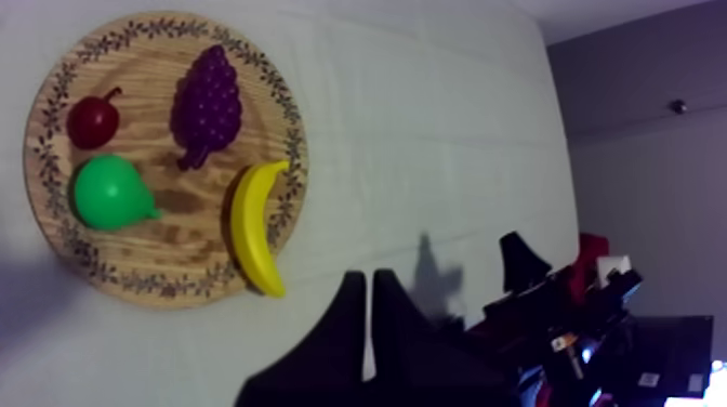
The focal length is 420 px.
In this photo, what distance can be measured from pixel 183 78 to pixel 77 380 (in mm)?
350

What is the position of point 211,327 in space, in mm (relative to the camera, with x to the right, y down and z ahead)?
(-165, 132, 423)

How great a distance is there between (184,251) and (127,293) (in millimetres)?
79

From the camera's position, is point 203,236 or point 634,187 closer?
point 203,236

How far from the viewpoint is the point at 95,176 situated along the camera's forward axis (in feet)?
1.045

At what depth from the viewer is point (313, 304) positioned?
0.506 m

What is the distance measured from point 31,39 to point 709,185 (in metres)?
1.775

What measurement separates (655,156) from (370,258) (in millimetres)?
1273

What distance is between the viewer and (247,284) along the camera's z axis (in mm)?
451

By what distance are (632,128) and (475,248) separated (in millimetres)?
1034

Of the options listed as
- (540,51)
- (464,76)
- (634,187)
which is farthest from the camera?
(634,187)

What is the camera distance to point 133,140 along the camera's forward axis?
0.393 meters

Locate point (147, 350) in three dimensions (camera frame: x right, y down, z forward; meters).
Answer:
(-0.223, 0.148, 0.373)

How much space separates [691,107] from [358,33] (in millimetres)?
1248

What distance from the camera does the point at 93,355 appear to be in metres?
0.336

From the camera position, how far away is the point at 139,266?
379 mm

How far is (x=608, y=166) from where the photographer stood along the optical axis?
138.9cm

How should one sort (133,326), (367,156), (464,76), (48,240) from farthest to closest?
(464,76), (367,156), (133,326), (48,240)

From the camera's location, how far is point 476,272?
0.717m

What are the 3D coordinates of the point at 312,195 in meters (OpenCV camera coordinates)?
(-0.065, -0.014, 0.529)

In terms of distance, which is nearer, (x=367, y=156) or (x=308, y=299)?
(x=308, y=299)

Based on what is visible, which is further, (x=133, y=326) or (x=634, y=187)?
(x=634, y=187)

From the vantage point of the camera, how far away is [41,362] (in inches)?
11.75
